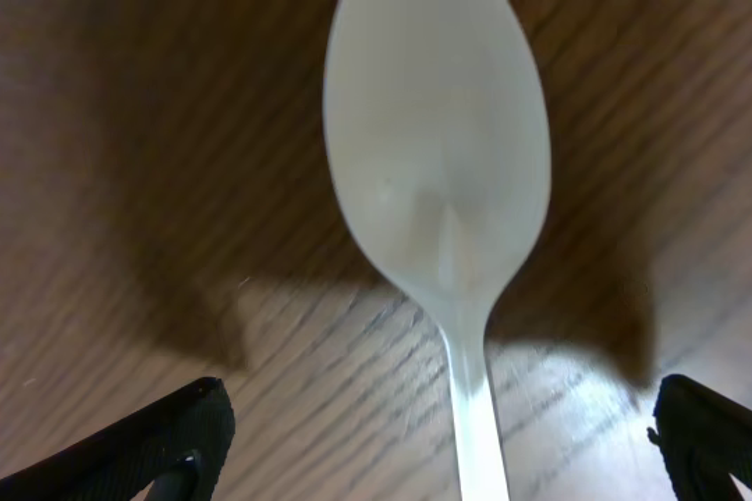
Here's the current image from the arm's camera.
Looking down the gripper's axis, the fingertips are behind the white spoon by 0.010 metres.
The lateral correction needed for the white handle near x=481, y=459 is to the right.
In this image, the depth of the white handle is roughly 0.107 metres.
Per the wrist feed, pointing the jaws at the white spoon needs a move up.
